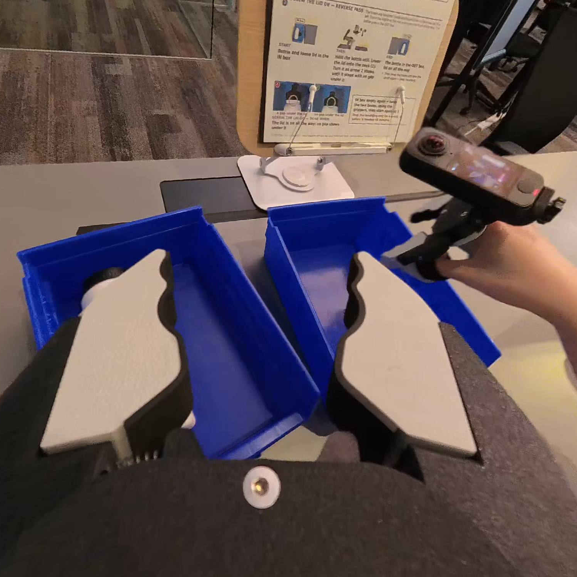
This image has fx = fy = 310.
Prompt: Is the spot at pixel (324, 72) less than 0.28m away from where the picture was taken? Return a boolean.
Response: False

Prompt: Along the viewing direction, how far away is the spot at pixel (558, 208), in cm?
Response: Around 26.0cm

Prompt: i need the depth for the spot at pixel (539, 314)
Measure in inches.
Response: Around 11.7in

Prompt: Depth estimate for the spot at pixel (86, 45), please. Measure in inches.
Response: Around 81.7in

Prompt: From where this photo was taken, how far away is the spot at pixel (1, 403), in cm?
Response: Around 6.2cm

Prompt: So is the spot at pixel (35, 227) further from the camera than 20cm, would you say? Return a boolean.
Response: True

